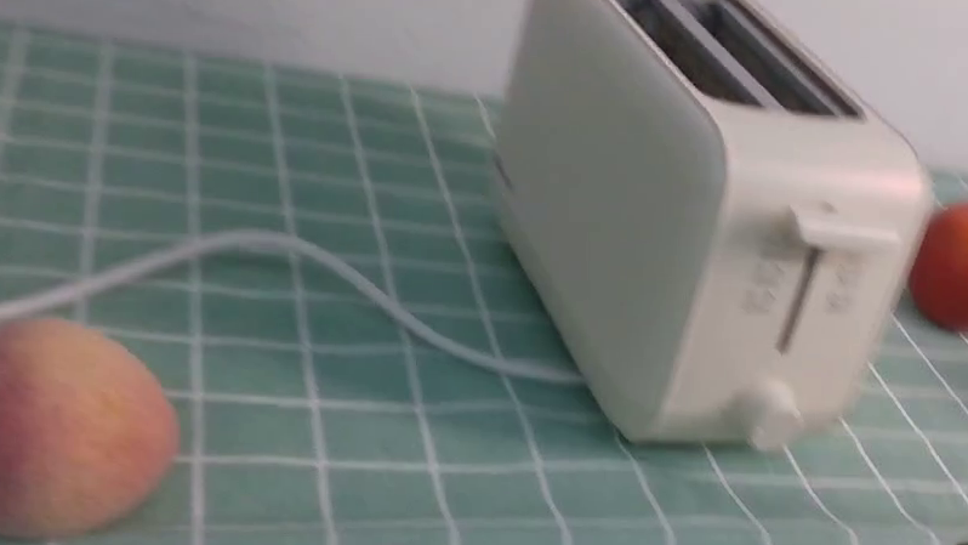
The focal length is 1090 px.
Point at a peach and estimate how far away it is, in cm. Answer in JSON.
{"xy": [57, 448], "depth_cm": 34.9}
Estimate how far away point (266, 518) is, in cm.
41.2
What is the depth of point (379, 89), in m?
0.756
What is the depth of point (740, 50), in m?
0.543
